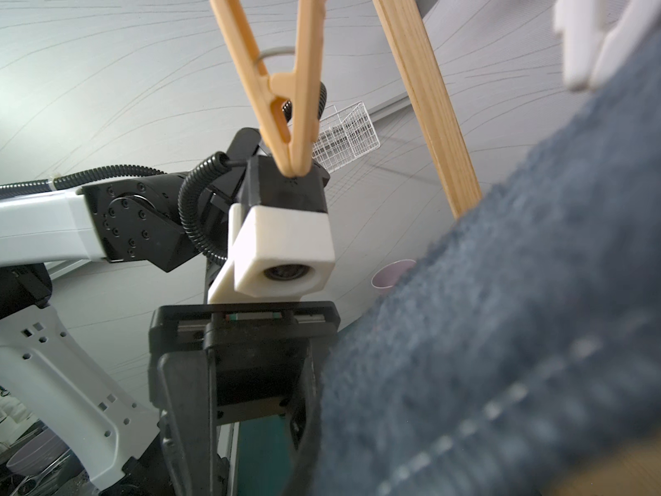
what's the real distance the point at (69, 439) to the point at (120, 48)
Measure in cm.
59.0
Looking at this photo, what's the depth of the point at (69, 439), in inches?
11.6
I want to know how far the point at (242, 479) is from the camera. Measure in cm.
41.8
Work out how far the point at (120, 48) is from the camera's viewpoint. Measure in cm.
51.8
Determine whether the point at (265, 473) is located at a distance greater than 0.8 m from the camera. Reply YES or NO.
NO
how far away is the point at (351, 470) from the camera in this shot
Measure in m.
0.062
